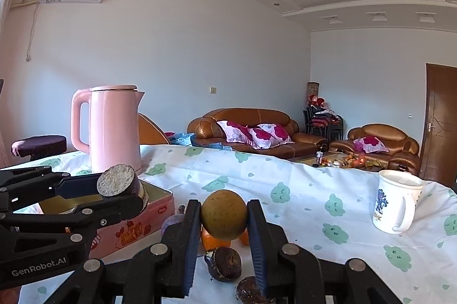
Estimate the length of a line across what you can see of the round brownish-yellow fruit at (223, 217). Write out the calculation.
Actual size ~ 2.6 cm
Edges: (221, 240), (227, 190)
Apparent size = sqrt((227 - 221)**2 + (240 - 190)**2) = 50 px
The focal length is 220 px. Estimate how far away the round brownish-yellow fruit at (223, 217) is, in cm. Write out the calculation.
Depth = focal length * actual size / apparent size = 220 * 2.6 / 50 = 11.4 cm
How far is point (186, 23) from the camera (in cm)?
268.1
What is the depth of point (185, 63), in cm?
279.7
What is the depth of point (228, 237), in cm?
10.7
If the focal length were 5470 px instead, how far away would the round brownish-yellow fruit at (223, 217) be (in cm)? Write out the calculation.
Depth = focal length * actual size / apparent size = 5470 * 2.6 / 50 = 284.4 cm
